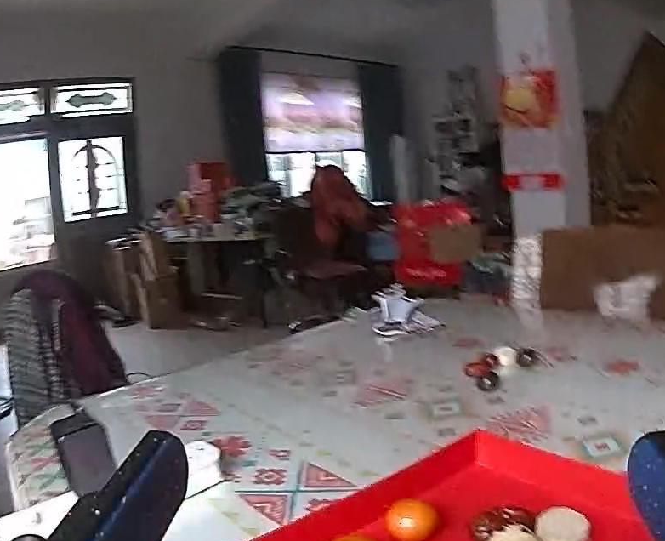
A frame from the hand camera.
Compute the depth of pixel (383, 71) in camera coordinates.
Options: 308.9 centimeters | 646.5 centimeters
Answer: 646.5 centimeters
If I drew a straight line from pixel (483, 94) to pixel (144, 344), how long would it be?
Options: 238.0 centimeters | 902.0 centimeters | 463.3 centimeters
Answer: 463.3 centimeters
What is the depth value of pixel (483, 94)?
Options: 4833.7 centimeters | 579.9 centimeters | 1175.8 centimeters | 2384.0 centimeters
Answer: 579.9 centimeters
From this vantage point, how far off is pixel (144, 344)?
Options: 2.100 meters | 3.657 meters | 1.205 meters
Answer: 3.657 meters
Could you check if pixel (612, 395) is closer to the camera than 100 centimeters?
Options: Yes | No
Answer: Yes
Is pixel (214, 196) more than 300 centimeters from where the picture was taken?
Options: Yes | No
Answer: Yes
